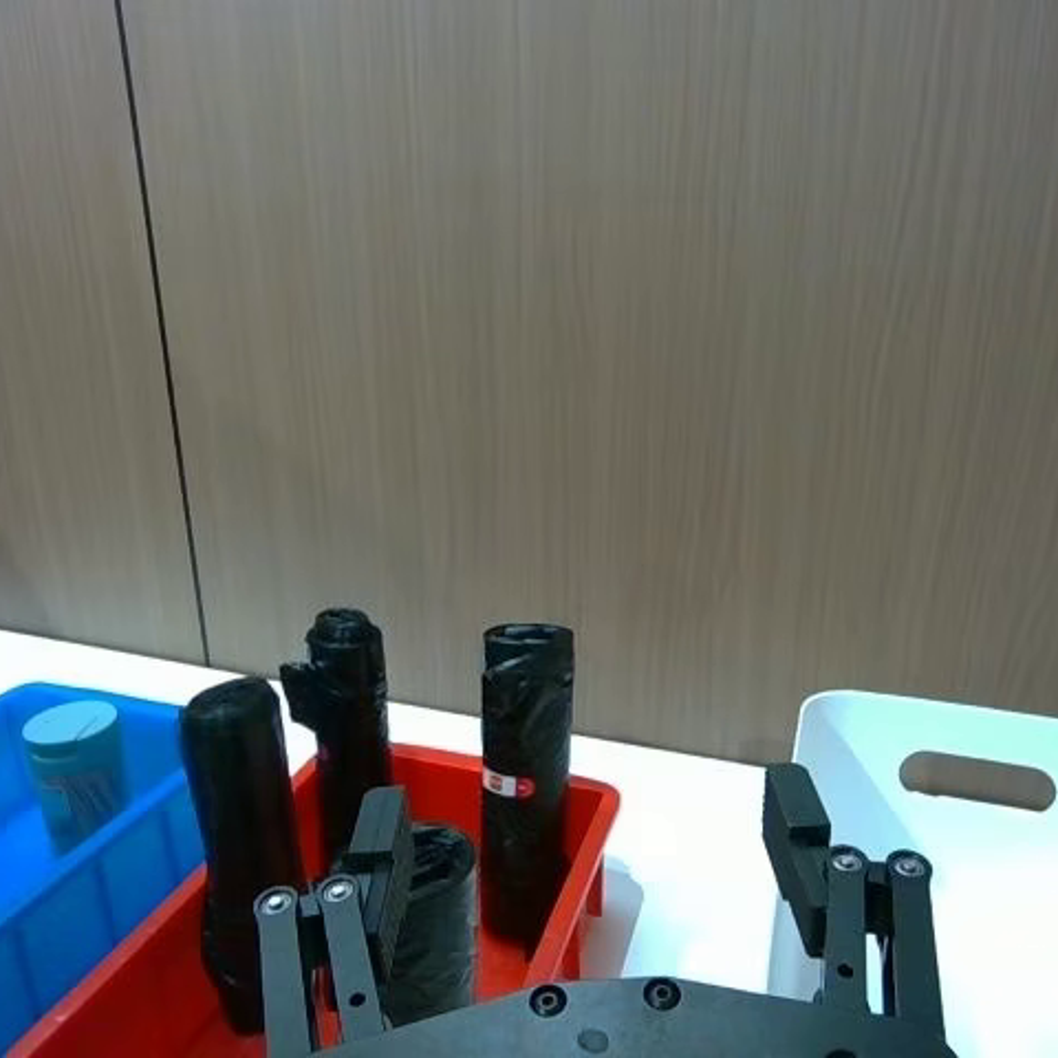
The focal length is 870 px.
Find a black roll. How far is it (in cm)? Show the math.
Position in the image: (230, 726)
Edge pixels: (205, 860), (297, 851)
Apparent size = sqrt((297 - 205)**2 + (860 - 851)**2) = 92 px
Physical size ~ 3.8 cm
Depth = focal length * physical size / apparent size = 870 * 3.8 / 92 = 35.9 cm
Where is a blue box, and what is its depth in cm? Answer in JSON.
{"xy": [54, 913], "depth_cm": 39.7}
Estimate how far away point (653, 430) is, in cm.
57.1
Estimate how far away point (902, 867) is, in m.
0.140
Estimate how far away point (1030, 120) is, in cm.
45.9
